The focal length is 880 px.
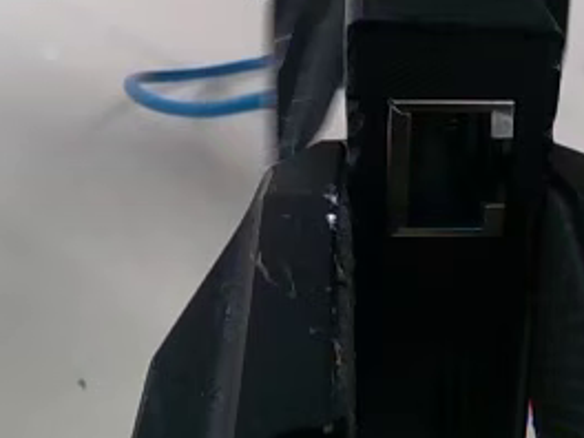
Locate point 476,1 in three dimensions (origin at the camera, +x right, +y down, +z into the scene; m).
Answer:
(0.019, -0.022, 0.086)

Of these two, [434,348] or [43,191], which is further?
[43,191]

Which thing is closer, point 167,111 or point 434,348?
point 434,348

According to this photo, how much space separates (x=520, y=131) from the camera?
0.269ft

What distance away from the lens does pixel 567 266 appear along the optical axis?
0.076 metres

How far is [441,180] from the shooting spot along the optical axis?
8.4cm

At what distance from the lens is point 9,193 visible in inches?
11.95

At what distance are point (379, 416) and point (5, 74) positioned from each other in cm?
28.4

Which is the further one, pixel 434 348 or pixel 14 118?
pixel 14 118

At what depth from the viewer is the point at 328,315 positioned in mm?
68

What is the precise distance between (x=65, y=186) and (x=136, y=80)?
0.067 meters

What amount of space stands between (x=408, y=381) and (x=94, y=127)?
0.264 m

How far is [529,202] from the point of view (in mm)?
84

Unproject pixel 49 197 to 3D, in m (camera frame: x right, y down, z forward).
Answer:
(-0.083, -0.008, 0.309)

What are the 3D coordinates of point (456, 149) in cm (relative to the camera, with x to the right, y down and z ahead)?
(1.6, -0.7, 8.3)

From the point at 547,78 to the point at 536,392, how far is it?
0.031m

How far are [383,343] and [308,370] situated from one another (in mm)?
29

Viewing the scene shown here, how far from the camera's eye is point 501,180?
8.3cm

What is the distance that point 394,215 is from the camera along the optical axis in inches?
3.35

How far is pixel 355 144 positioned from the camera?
0.084 meters
